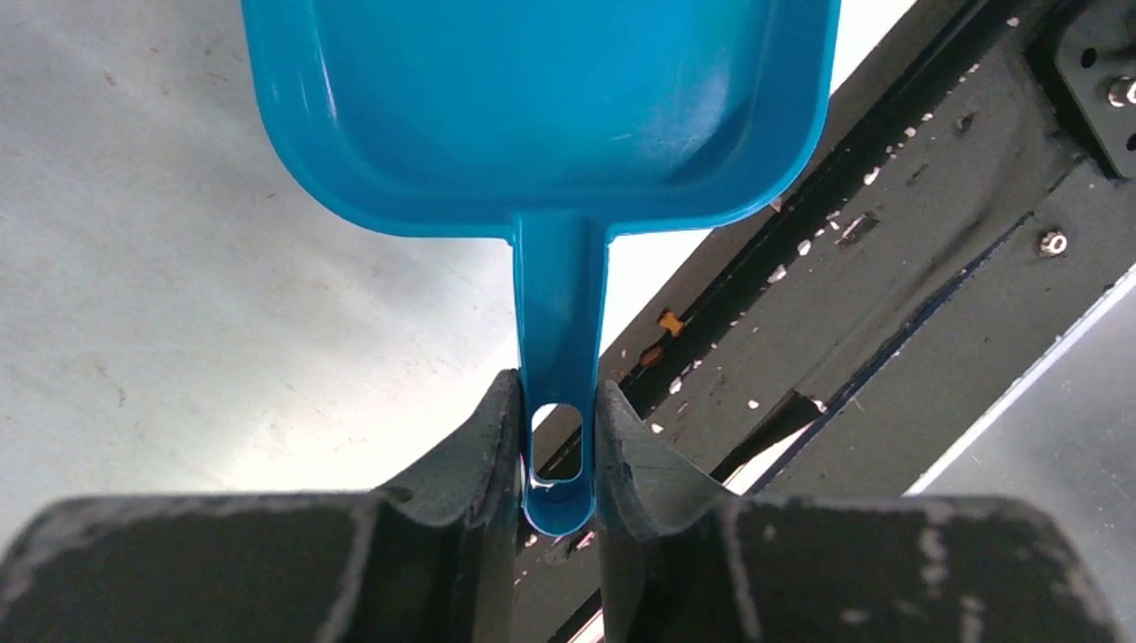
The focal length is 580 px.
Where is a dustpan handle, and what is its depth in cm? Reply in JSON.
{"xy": [557, 244], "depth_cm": 12.5}
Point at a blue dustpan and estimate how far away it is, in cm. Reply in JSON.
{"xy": [553, 126], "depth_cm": 13.2}
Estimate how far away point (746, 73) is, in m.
0.14
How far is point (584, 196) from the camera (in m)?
0.13
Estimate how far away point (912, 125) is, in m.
0.20
